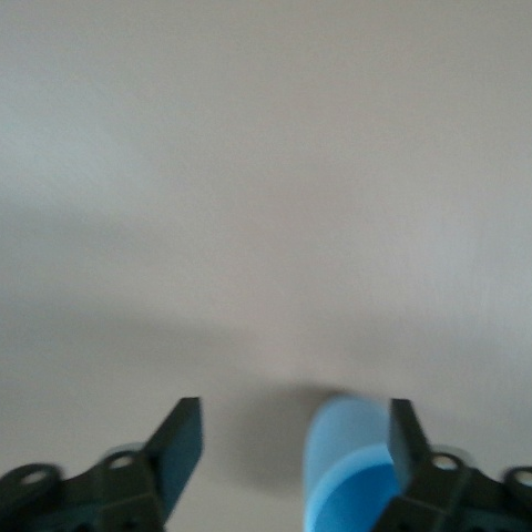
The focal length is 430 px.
> what in-plane offset gets the end effector aligned with the blue cup seen at (348, 470) in the wrist cam view
Give it in m. Leave out the unit. Use signs: + is right and up.
[+0.023, -0.037]
> Is the blue cup seen at (348, 470) still farther away than 0.02 metres along the line the tool tip is pointing? Write 1 for yes and 0 for no.
1
